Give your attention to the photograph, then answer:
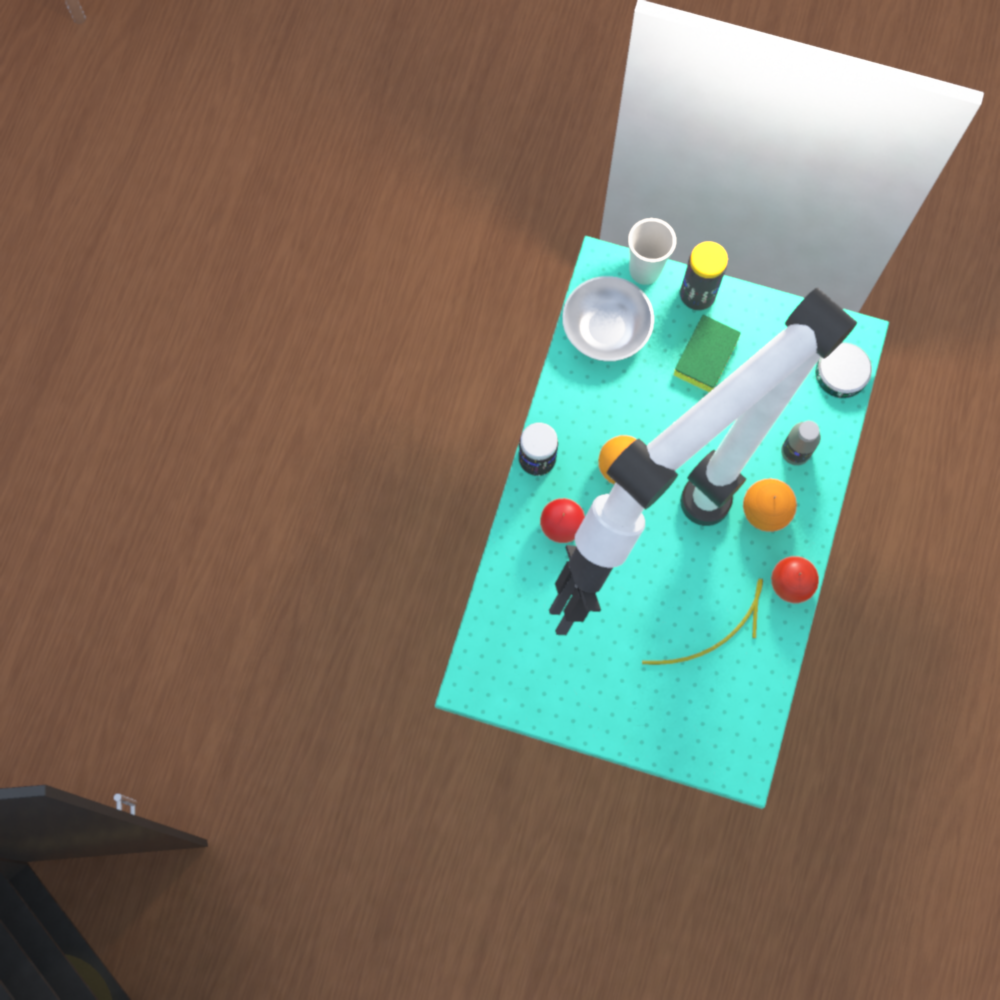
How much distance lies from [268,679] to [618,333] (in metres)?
1.069

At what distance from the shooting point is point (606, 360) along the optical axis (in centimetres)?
242.1

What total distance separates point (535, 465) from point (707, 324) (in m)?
0.372

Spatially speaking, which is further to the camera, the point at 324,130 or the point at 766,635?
the point at 324,130

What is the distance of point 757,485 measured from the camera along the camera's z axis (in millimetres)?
2345

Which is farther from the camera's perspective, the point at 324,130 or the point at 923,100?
the point at 324,130

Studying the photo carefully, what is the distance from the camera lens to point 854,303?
3.010 m

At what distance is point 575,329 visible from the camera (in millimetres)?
2465

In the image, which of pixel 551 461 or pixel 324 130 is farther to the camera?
pixel 324 130

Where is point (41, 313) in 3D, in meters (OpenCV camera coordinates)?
(-0.974, -0.396, 3.258)

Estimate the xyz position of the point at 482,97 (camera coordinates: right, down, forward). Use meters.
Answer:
(-0.039, -0.894, 3.405)

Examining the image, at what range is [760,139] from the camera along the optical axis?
255.4cm

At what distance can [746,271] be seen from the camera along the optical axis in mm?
3021

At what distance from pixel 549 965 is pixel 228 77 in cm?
201.7

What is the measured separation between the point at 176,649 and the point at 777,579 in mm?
1313

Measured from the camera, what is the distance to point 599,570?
1.952 m

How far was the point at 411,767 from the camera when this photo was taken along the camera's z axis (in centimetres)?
300.1

